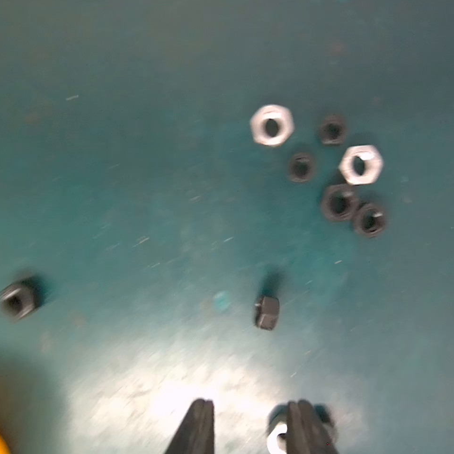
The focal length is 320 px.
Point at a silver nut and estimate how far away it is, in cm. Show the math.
Pixel: (276, 113)
Edge pixels: (251, 130), (293, 121)
Apparent size = sqrt((293 - 251)^2 + (130 - 121)^2) = 43 px
Actual size: about 3.0 cm
Distance = focal length * actual size / apparent size = 320 * 3.0 / 43 = 22.3 cm
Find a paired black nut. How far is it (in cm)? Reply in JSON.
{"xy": [371, 220], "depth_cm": 22.8}
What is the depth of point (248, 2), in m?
0.223
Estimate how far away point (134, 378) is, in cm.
24.6
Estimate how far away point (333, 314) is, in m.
0.235
